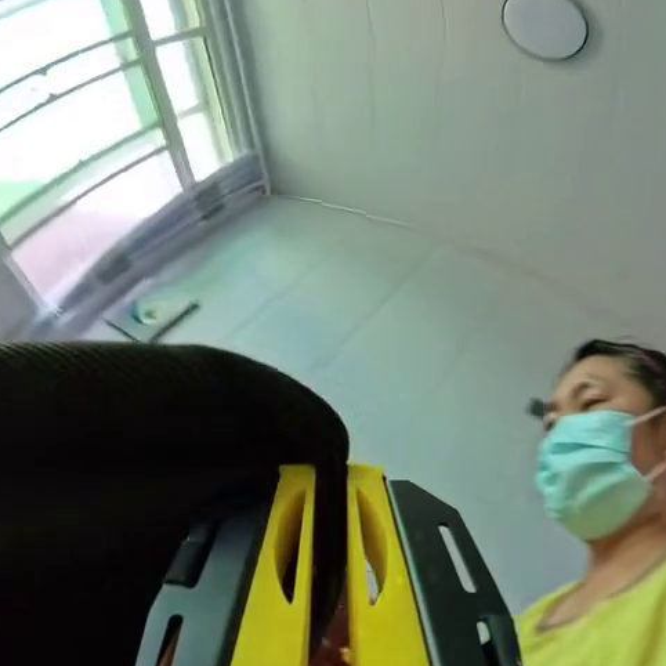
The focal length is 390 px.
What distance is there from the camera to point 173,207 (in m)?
2.582

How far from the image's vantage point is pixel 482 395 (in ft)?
5.599

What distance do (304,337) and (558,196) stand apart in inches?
59.22

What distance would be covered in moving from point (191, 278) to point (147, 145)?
101.3 cm

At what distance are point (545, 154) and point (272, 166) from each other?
200.0 cm

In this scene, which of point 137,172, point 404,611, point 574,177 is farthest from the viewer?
point 137,172

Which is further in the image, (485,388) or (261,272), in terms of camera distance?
(261,272)

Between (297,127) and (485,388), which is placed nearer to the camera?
(485,388)

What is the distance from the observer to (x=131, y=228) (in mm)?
2419

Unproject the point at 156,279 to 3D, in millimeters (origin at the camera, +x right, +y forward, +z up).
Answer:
(-1167, 2548, 416)

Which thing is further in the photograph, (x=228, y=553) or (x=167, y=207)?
(x=167, y=207)

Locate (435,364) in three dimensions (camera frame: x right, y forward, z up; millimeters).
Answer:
(491, 1852, -133)

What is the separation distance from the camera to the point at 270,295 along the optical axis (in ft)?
7.564

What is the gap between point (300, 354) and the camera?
1953mm

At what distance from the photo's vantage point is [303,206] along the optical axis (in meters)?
3.026

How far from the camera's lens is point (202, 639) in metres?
0.053

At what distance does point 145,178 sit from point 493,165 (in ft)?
7.012

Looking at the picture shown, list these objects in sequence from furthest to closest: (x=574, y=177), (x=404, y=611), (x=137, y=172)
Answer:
(x=137, y=172)
(x=574, y=177)
(x=404, y=611)

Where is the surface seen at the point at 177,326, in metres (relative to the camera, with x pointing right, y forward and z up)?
(-0.890, 2.200, 0.073)

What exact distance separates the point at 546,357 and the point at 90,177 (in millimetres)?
2838

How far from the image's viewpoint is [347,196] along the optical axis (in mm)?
2823

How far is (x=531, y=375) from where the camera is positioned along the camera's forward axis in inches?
69.79

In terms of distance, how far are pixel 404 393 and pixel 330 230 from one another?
1.442 metres
